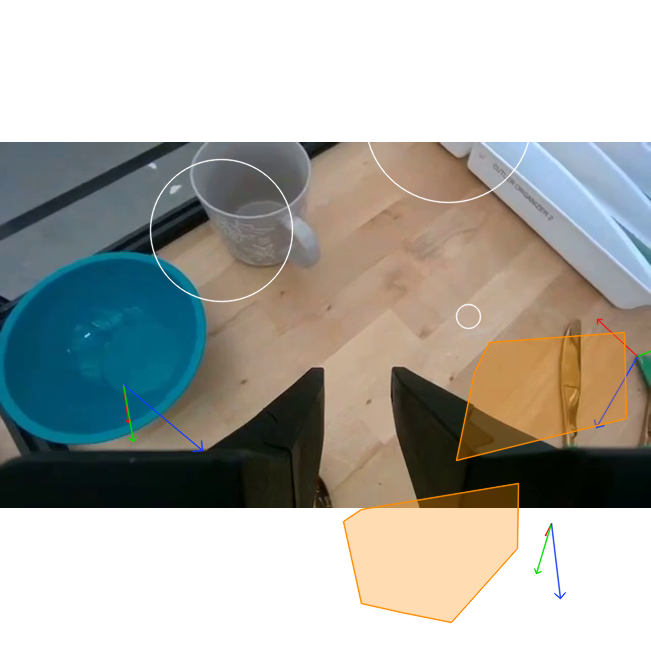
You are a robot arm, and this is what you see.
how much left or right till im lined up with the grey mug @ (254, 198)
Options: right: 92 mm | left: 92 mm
left: 92 mm
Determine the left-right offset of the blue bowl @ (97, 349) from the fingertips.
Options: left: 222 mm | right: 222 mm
left: 222 mm
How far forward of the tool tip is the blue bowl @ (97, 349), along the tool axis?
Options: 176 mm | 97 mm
176 mm
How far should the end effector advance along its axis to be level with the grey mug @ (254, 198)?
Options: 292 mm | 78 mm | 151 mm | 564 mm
292 mm
